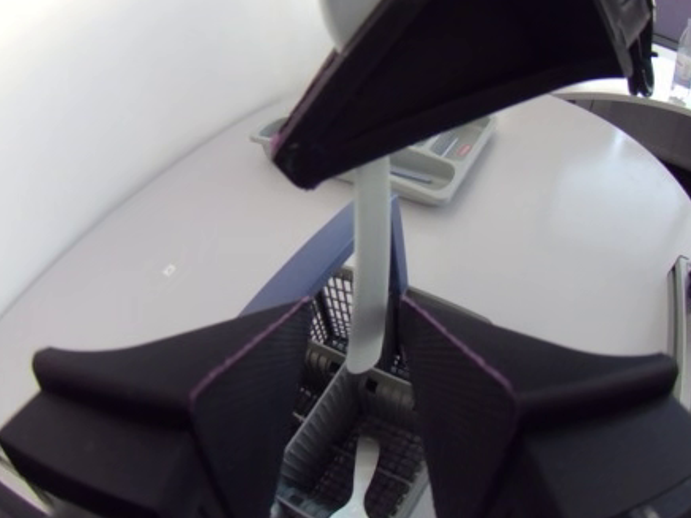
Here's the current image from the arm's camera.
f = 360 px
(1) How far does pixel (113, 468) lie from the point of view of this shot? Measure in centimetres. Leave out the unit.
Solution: 3
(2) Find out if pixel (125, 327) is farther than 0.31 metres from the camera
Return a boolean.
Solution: true
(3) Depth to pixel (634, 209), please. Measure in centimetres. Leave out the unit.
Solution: 42
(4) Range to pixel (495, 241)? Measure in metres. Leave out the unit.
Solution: 0.42
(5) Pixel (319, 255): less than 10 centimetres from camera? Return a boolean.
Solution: false
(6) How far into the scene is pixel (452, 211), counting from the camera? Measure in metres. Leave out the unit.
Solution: 0.47
